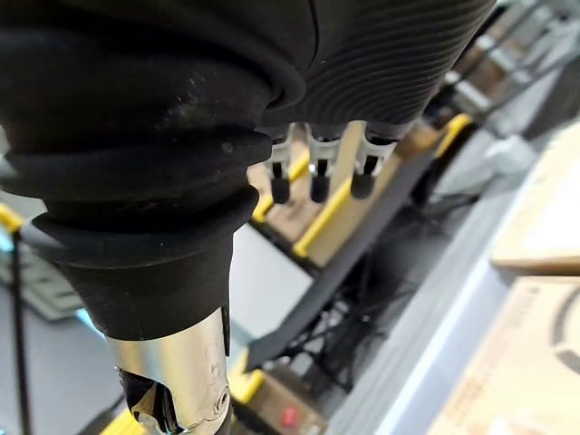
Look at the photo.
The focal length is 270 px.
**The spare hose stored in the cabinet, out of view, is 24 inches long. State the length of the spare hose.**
24 inches

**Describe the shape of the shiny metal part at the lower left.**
Roughly cylindrical, with a cutout

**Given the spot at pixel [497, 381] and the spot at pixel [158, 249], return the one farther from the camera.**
spot at pixel [497, 381]

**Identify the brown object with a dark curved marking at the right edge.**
It is a cardboard box.

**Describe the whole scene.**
A black robotic device with a ribbed sleeve and a shiny metal end fills the upper left of the view. Behind it is a blurry, tilted work area with yellow edges, grey surfaces and dark cables. Brown cardboard boxes sit along the right side.

